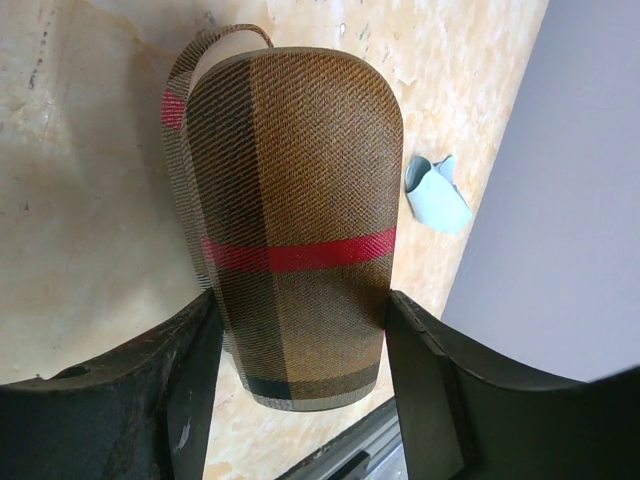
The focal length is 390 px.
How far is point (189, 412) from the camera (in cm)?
10.2
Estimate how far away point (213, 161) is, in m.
0.103
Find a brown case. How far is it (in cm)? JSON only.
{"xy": [290, 170], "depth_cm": 10.3}
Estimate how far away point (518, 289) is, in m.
0.553
